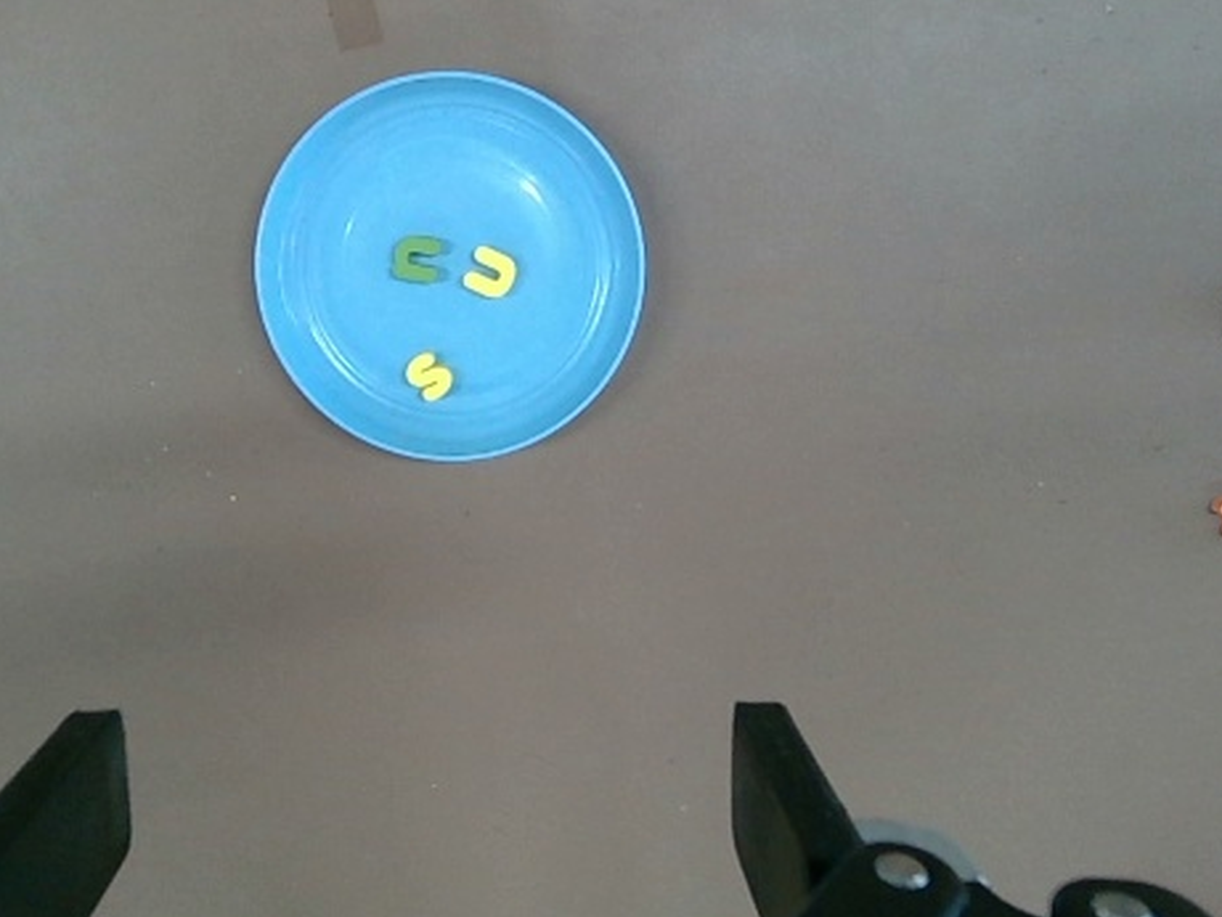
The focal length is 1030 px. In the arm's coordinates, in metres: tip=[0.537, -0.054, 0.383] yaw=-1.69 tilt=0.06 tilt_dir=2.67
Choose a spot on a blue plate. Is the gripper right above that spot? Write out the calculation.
Blue plate: at (335, 173)
Going straight down, the gripper lands at: (497, 353)
Error right in the picture ~ -0.082 m
Error up in the picture ~ 0.096 m
Picture right, in the arm's axes = (cos(yaw), sin(yaw)) = (cos(-1.69), sin(-1.69)) = (-0.119, -0.993)
Picture up, in the arm's axes = (-sin(yaw), cos(yaw)) = (0.993, -0.119)
Move = error right * picture right + error up * picture up = -0.082 * (-0.119, -0.993) + 0.096 * (0.993, -0.119) = (0.105, 0.070) m
Goal = tip + move = (0.537, -0.054) + (0.105, 0.070) = (0.642, 0.016) m
Length of the move = sqrt(0.105**2 + 0.070**2) = 0.126 m
Lined up (within 0.02 m)? 0.126 >= 0.02, so no
